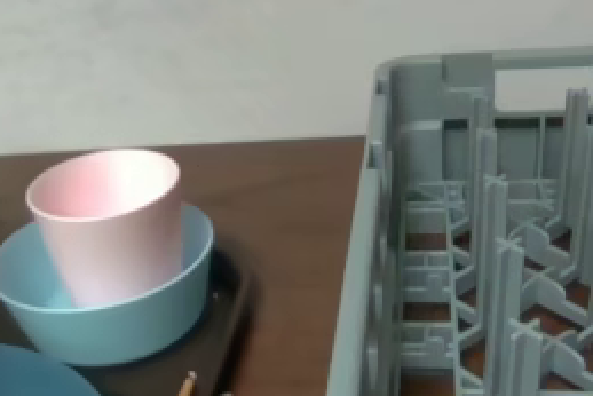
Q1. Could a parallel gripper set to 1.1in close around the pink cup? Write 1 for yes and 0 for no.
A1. 0

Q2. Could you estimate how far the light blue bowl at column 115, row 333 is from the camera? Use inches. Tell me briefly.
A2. Depth: 14.3in.

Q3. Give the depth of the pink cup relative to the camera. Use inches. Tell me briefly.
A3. 15.4in from the camera.

